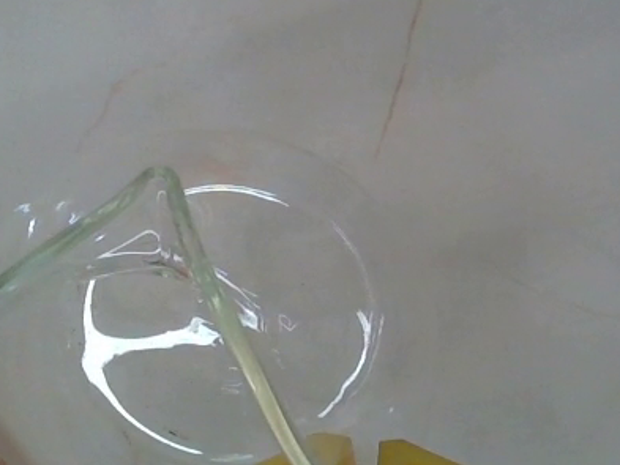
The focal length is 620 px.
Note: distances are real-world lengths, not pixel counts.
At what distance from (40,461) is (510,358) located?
179mm

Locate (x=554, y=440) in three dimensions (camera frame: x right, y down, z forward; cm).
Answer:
(7.9, 6.7, 19.1)

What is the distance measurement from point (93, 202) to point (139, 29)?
6.7 cm

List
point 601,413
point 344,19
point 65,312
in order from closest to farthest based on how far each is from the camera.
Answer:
point 601,413 < point 344,19 < point 65,312

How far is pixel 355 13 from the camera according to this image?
216 mm

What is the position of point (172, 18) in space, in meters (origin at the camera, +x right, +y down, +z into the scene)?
(-0.050, -0.079, 0.234)

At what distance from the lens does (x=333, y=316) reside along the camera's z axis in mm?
213

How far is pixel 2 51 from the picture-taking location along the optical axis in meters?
0.252

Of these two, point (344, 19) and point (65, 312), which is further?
point (65, 312)

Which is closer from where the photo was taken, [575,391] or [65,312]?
[575,391]

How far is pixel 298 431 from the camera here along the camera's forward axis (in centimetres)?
21.1

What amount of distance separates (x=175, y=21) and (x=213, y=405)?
0.141 meters

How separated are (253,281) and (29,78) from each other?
0.395 feet

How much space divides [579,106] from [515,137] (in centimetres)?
2.2

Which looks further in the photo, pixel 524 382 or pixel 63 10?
pixel 63 10

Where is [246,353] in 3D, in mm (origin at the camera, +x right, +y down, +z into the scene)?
(-22, 43, 220)

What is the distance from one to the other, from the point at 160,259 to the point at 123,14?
93 millimetres

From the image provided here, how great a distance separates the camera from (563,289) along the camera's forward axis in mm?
193

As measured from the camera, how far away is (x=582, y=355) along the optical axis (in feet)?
0.625

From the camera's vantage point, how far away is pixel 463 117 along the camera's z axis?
20.5 centimetres

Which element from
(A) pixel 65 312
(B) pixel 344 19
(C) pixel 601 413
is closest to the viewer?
(C) pixel 601 413

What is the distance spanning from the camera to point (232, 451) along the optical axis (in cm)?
22.0

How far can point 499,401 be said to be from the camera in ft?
0.645
